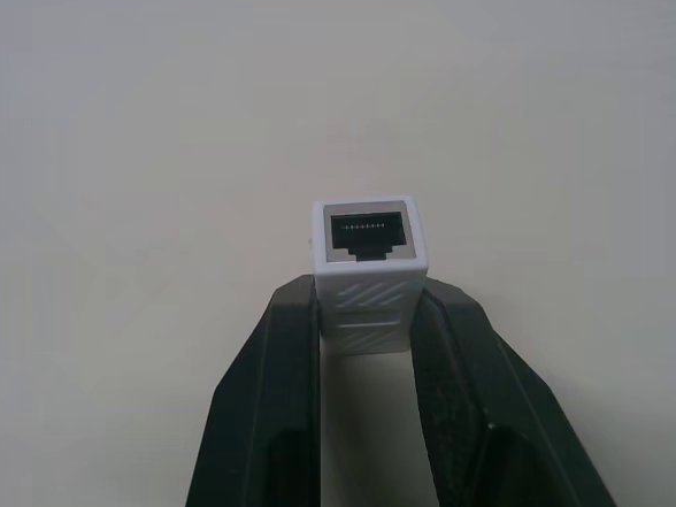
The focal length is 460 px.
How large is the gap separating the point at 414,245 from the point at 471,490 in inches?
1.55

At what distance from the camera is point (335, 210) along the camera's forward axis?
8.8 cm

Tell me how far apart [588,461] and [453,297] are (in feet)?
0.11

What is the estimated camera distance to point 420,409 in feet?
0.28

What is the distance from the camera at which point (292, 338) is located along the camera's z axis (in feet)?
0.23

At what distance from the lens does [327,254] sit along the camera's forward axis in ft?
0.27

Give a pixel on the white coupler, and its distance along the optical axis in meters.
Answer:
[370, 259], 0.082 meters

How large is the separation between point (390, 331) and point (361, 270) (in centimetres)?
2.1

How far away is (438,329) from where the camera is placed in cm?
7.5

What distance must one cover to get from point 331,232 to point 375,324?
0.02 meters

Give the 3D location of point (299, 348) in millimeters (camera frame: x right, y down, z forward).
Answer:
(-6, 15, 69)

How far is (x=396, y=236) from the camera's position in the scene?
84 mm

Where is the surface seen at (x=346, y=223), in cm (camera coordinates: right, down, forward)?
(0.2, -0.6, 8.6)

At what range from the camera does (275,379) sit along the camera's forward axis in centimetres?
6.4

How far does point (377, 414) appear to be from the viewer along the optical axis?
0.09m
